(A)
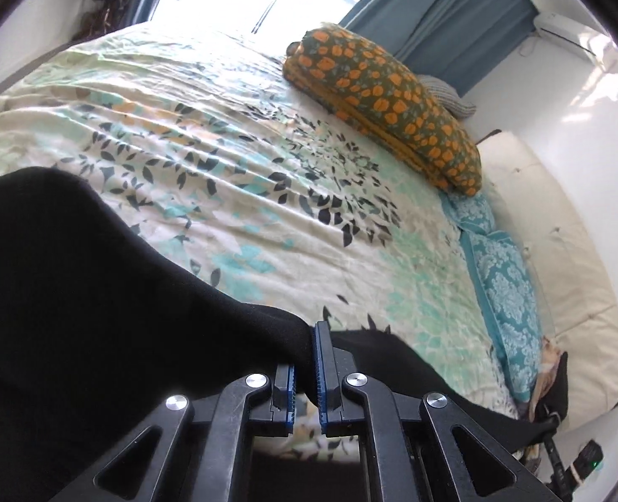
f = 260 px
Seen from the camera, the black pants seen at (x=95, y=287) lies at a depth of 11.0 centimetres.
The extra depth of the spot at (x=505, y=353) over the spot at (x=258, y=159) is 16.9 centimetres.
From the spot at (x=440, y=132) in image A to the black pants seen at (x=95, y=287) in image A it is 105.8 centimetres.
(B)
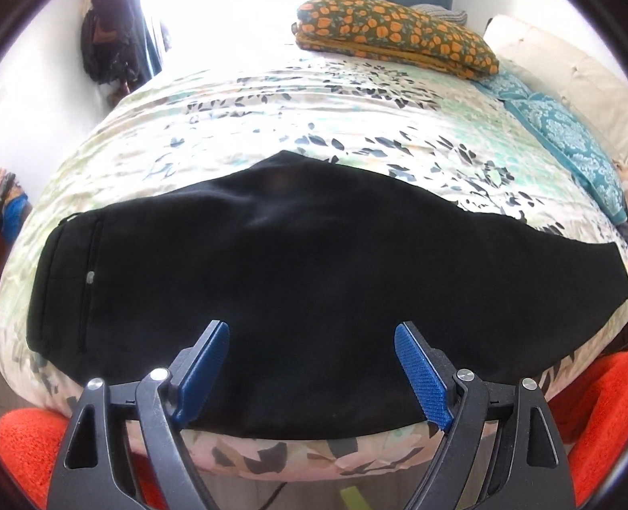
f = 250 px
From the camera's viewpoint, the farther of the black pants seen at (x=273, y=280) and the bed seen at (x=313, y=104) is the bed.
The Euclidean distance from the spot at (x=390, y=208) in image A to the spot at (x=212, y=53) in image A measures 74.6 centimetres.
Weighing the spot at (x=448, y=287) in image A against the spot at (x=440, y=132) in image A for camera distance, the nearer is the spot at (x=448, y=287) in image A.
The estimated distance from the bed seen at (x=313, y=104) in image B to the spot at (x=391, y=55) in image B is 75.1 centimetres.
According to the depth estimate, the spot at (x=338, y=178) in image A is 59.9 centimetres from the camera.
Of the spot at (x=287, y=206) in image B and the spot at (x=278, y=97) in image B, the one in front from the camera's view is the spot at (x=287, y=206) in image B.
